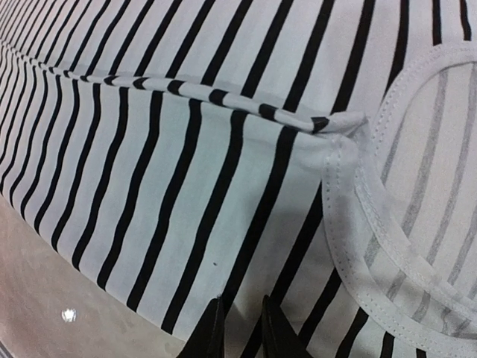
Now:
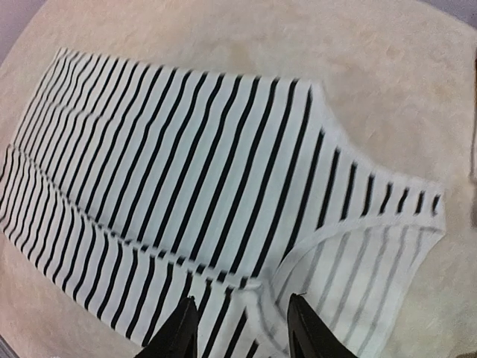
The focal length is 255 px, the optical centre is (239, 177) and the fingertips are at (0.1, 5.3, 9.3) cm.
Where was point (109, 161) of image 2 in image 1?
out of view
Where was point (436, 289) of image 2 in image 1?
out of view
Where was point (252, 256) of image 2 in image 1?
[325, 87]
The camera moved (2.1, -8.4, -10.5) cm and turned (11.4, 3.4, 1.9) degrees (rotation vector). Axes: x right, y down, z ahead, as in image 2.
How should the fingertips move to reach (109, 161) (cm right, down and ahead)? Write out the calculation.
Match in image 1: out of view, so can't triangulate
Estimated depth ~ 24.5 cm
Right of the camera ~ -13.8 cm
Down from the camera ~ -1.7 cm
From the fingertips = (right, down, depth) - fingertips = (-13.8, -1.7, 24.5) - (0.1, 5.3, 9.3) = (-13.9, -7.0, 15.2) cm
Would closing now pinch that exact spot? no
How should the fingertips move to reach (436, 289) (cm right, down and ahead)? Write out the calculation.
Match in image 1: out of view, so can't triangulate
Estimated depth ~ 17.3 cm
Right of the camera ~ 18.4 cm
Down from the camera ~ 10.4 cm
From the fingertips = (right, down, depth) - fingertips = (18.4, 10.4, 17.3) - (0.1, 5.3, 9.3) = (18.3, 5.1, 8.0) cm
Would closing now pinch that exact spot? no
